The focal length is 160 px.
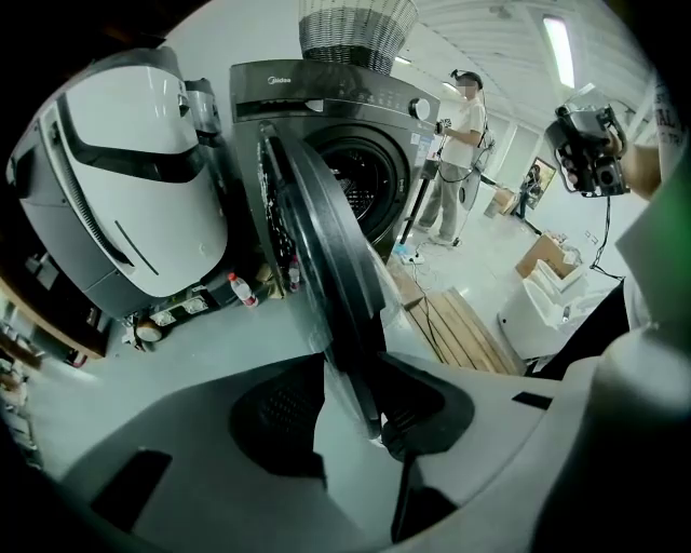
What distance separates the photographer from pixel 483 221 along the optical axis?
232.8 centimetres

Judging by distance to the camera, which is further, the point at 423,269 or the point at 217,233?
the point at 423,269

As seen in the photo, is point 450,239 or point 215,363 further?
point 450,239

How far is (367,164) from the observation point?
0.469m

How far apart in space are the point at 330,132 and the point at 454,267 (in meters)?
1.661

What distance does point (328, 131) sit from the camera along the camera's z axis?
31.0cm

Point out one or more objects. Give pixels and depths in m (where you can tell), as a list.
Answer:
- wire basket (355, 26)
- bottle (243, 290): 0.634 m
- dark front-loading washing machine (323, 96)
- white rounded machine (130, 183)

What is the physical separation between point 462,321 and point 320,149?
1233 millimetres

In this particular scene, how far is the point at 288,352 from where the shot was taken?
630 millimetres

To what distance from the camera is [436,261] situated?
4.921 ft

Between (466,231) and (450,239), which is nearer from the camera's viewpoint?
(450,239)

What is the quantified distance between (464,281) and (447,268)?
215 millimetres

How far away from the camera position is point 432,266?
145.1cm

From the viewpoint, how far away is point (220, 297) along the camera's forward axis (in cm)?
61.2

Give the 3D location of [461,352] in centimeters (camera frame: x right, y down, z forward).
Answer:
(67.0, 44.7, 77.8)

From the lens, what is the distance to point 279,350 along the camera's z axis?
631 millimetres

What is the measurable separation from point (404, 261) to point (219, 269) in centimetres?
134.0

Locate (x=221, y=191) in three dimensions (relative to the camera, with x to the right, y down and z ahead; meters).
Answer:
(-0.837, -0.569, 0.877)
